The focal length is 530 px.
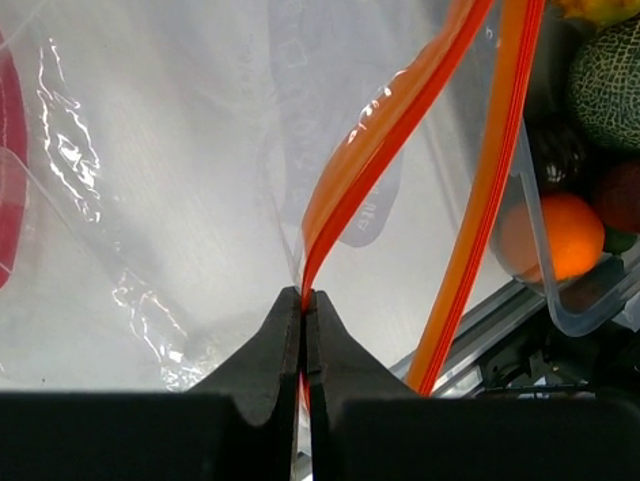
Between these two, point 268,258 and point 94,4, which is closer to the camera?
point 94,4

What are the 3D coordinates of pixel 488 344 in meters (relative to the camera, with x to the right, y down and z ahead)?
(0.157, 0.097, 0.497)

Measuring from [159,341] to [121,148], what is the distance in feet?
0.410

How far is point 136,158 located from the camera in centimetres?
30.2

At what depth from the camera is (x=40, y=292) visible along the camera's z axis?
0.297 metres

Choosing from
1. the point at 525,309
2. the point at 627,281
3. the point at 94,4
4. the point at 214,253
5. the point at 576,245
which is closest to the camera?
the point at 94,4

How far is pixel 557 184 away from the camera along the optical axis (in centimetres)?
40.4

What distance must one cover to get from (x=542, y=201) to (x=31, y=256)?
1.171ft

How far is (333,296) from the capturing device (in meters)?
0.399

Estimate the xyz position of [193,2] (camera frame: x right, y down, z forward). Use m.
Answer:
(-0.071, -0.134, 0.294)

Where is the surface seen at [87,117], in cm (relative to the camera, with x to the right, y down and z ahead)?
(-12.6, -6.7, 28.4)

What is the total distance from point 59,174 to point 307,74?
6.34 inches

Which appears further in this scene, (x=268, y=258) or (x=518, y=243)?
(x=518, y=243)

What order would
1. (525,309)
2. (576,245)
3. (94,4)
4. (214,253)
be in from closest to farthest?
(94,4)
(214,253)
(576,245)
(525,309)

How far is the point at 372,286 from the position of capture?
1.356 feet

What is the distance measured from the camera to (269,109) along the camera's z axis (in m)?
0.333

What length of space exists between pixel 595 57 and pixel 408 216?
18.0 cm

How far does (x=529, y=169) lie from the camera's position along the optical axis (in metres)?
0.336

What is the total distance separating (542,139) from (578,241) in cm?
8.2

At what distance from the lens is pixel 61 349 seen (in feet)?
1.021

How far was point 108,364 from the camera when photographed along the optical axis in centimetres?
32.8

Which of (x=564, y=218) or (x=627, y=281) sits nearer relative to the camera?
(x=564, y=218)
